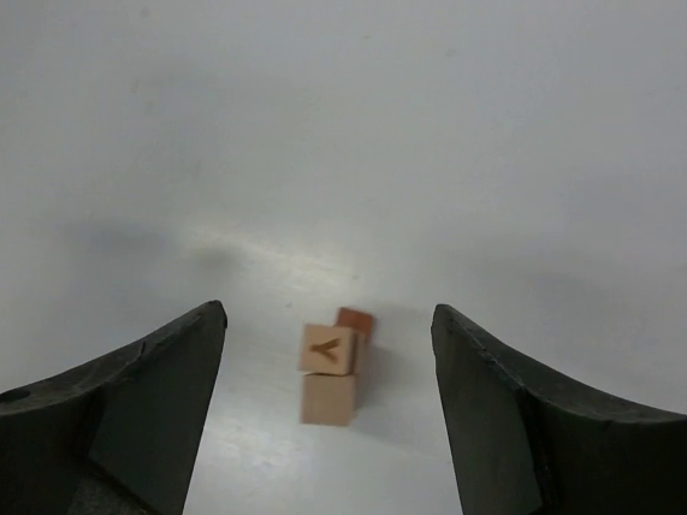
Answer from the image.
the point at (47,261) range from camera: 45.3 cm
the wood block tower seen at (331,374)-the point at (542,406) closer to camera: the point at (542,406)
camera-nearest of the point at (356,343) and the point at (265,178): the point at (356,343)
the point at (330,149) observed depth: 44.4 cm
